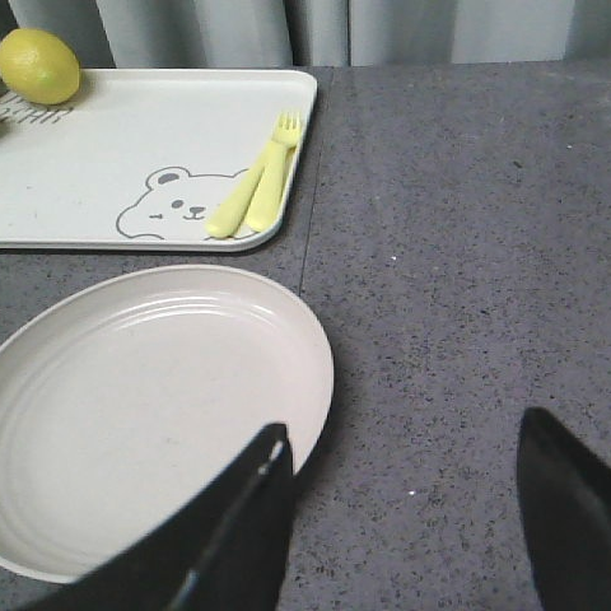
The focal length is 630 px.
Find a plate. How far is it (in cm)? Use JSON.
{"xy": [141, 382], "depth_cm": 37.0}
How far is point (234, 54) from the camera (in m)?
0.667
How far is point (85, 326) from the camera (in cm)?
38.9
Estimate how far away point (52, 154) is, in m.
0.544
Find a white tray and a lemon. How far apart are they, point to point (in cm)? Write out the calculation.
White tray: pixel (111, 168), depth: about 52.8 cm
Lemon: pixel (37, 64), depth: about 56.3 cm
Offset across the image: about 12.9 cm
Depth offset = 56.3 - 52.8 = 3.5 cm
Total distance = sqrt(offset across the image^2 + depth offset^2) = sqrt(12.9^2 + 3.5^2) = 13.4 cm
